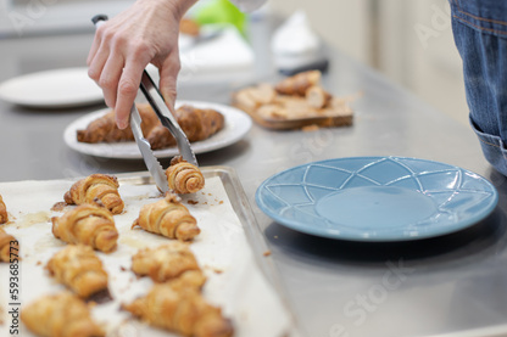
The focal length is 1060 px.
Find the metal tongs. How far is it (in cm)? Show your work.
Location: (163, 121)
Edge pixels: (104, 15), (168, 189)
Size in pixels = sqrt((168 - 104)^2 + (189 - 15)^2) = 185 px
True size ≈ 22.8 cm
Distance from the camera = focal length * true size / size in pixels = 1060 * 22.8 / 185 = 130.6 cm
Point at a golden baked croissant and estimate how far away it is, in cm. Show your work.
Location: (182, 313)
Edge pixels: (135, 299), (232, 330)
Size in pixels = sqrt((232 - 135)^2 + (330 - 299)^2) = 102 px
True size ≈ 9.1 cm
Distance from the camera = focal length * true size / size in pixels = 1060 * 9.1 / 102 = 94.6 cm
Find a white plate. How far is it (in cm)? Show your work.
Location: (132, 150)
Edge pixels: (66, 142), (251, 125)
Size in pixels = sqrt((251 - 66)^2 + (142 - 125)^2) = 186 px
True size ≈ 25.5 cm
Distance from the camera = focal length * true size / size in pixels = 1060 * 25.5 / 186 = 145.3 cm
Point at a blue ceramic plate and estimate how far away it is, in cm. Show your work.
Location: (375, 198)
Edge pixels: (256, 198), (495, 198)
Size in pixels = 495 - 256 = 239 px
True size ≈ 26.4 cm
Distance from the camera = focal length * true size / size in pixels = 1060 * 26.4 / 239 = 117.1 cm
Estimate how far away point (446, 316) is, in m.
0.99
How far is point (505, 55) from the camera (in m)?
1.13
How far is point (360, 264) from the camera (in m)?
1.07
